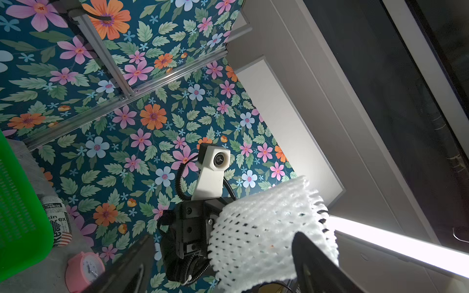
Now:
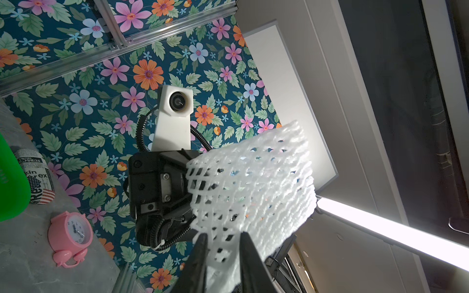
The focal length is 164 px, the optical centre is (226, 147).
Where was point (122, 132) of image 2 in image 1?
[132, 170]
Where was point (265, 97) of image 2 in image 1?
[261, 123]
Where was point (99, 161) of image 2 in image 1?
[110, 200]
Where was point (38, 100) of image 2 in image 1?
[59, 150]
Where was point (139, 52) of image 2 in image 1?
[145, 98]
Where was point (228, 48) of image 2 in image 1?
[222, 85]
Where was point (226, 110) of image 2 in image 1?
[226, 140]
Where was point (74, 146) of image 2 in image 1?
[88, 188]
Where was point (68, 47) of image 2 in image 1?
[86, 103]
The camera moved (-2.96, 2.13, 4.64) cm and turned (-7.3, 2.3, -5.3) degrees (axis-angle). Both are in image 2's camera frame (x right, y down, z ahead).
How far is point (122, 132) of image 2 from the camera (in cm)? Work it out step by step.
In image 1: (132, 170)
Lens distortion: small
With the camera's turn undone = (132, 170) rotated by (7.3, -2.3, 5.3) degrees = (123, 140)
Parallax in y = 140 - 132 = 8 px, too small to triangulate
Depth ≈ 66.3 cm
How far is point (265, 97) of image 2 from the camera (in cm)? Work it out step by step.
In image 1: (261, 123)
Lens distortion: small
With the camera's turn undone = (261, 123) rotated by (7.3, -2.3, 5.3) degrees = (258, 105)
Parallax in y = 105 - 97 = 8 px, too small to triangulate
Depth ≈ 84.9 cm
